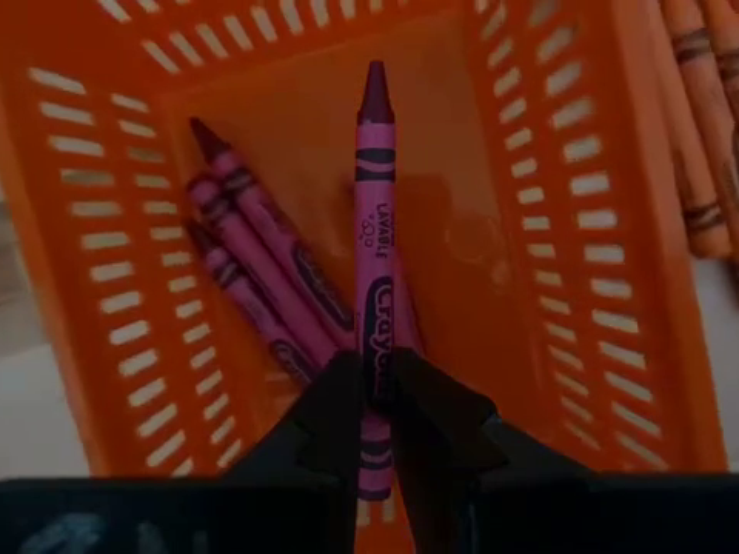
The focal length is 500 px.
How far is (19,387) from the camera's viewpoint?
150 millimetres

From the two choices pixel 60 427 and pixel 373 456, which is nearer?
pixel 373 456

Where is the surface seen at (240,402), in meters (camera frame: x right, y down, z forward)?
(-0.038, 0.037, 0.145)

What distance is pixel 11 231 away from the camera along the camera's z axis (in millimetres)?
144

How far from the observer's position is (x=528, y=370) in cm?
14.5

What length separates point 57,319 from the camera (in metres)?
0.089

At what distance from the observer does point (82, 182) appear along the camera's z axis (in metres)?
0.102

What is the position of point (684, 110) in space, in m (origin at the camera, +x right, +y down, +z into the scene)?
(0.079, -0.042, 0.131)

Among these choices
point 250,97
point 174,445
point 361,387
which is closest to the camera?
point 361,387

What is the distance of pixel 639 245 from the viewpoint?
0.300ft

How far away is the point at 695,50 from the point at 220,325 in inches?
5.65

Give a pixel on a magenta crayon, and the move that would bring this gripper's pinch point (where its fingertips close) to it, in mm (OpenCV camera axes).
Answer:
(374,248), offset (-1, -26, -8)

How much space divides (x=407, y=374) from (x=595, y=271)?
4.8 cm

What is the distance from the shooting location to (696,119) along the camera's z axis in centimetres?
13.4

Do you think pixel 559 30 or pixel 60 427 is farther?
pixel 60 427

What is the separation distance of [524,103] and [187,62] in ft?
0.280

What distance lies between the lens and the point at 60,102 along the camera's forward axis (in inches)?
3.95

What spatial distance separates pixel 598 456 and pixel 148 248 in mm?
121
